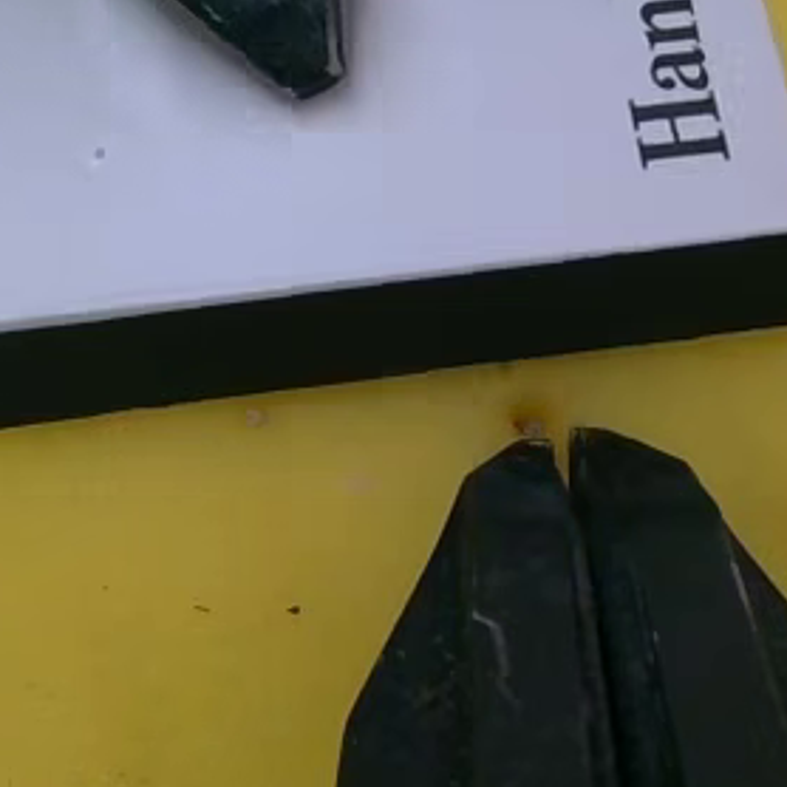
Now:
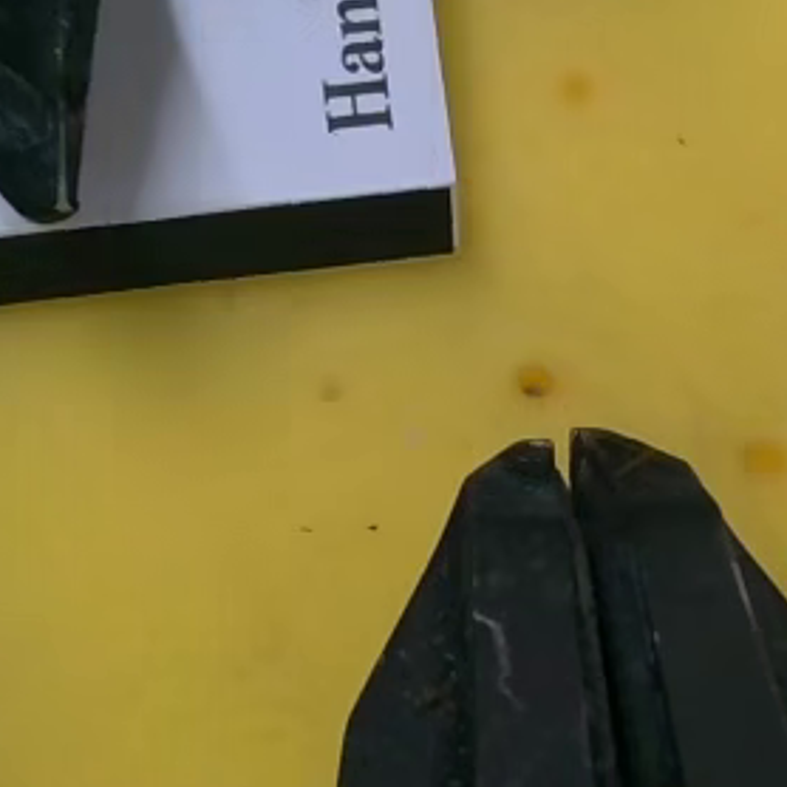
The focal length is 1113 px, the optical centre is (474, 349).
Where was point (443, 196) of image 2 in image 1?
moved
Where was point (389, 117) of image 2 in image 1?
moved
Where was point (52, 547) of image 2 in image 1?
out of view
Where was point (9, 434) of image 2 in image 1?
out of view
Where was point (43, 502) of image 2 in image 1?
out of view
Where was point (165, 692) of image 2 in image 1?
out of view
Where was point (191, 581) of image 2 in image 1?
[43, 658]
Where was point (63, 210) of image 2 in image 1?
moved
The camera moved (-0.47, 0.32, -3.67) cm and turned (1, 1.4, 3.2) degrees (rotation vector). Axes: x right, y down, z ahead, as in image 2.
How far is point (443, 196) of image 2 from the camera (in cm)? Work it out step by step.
In image 1: it moved, so can't triangulate
Depth by eye ≈ 14.1 cm
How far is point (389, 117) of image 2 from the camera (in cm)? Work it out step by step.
In image 1: it moved, so can't triangulate
Depth by eye ≈ 14.2 cm
